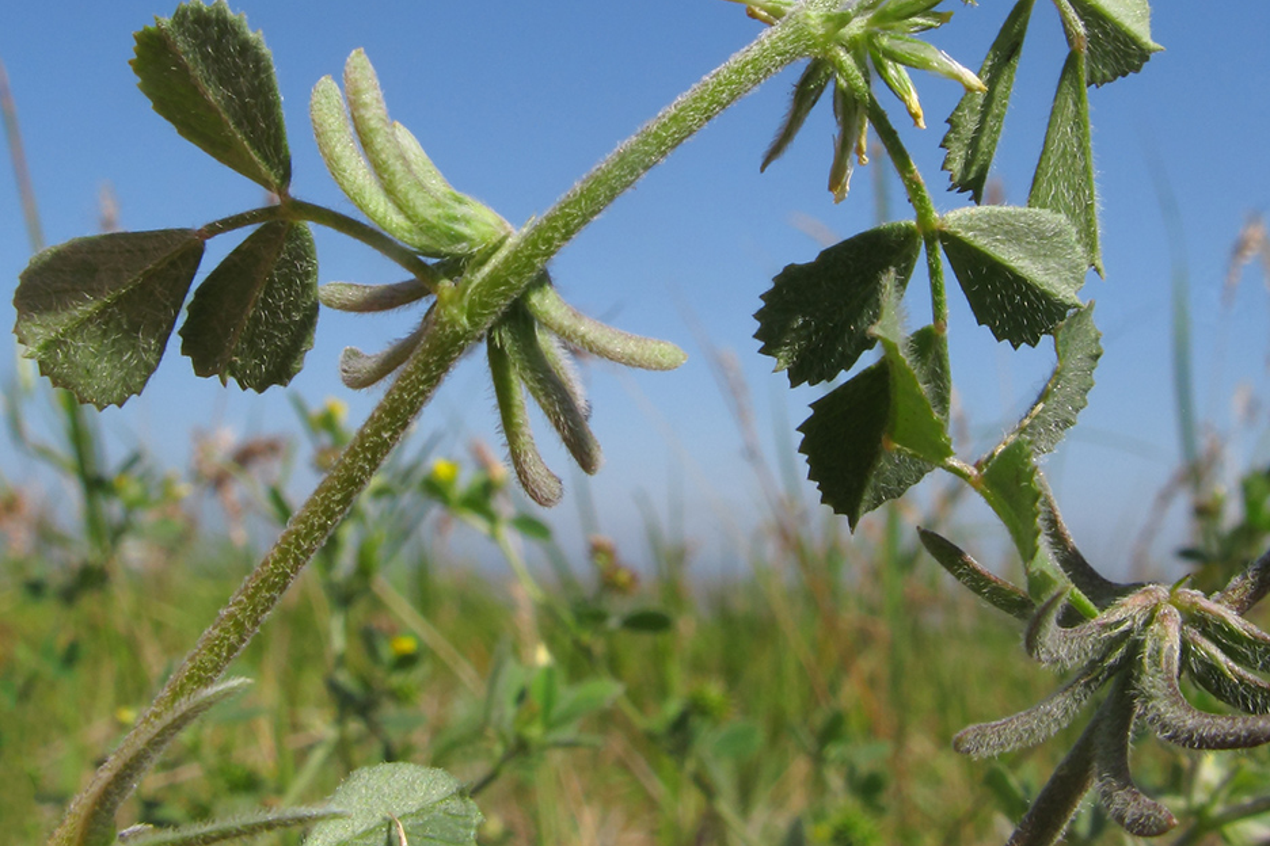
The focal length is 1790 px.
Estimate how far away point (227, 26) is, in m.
0.075
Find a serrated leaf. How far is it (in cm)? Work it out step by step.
Pixel: (1069, 160)
Endpoints: (1064, 61), (1102, 275)
Size in pixels = √((1102 − 1064)² + (275 − 61)²) = 217 px
Actual size ≈ 1.0 cm
Depth = focal length × actual size / size in pixels = 1790 × 1.0 / 217 = 8.2 cm
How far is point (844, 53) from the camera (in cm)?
7.3
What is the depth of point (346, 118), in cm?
7.6
